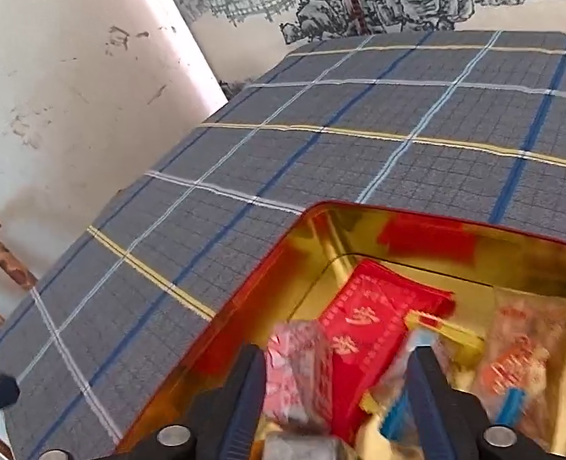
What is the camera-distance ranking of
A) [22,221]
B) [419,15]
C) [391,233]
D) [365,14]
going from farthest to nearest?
[22,221] → [365,14] → [419,15] → [391,233]

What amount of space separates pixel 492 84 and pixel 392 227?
253 mm

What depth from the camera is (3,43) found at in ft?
2.443

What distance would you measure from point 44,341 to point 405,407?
36.1 cm

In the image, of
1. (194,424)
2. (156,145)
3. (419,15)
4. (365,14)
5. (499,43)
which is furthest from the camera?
(156,145)

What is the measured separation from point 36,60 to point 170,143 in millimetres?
450

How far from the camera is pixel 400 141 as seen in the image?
0.353 meters

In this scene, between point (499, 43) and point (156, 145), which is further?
point (156, 145)

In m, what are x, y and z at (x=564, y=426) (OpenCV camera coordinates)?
(0.123, 0.087, 0.140)

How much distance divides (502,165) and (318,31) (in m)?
0.628

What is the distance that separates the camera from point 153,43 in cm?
101.9

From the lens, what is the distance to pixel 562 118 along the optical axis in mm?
289

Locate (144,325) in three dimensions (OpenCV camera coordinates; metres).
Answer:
(-0.111, 0.074, 0.314)

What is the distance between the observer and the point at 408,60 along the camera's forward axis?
1.589 ft

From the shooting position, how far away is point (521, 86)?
0.346 meters

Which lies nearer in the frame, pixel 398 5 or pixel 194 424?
pixel 194 424

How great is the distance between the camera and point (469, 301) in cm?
21.0

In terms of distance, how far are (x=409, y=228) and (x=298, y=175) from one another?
0.573ft

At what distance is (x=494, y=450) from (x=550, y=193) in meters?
0.235

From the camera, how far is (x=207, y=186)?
1.436 ft

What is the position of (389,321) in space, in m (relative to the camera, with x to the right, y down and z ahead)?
(0.054, 0.047, 0.207)

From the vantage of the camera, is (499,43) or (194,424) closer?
(194,424)

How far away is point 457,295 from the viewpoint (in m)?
0.217
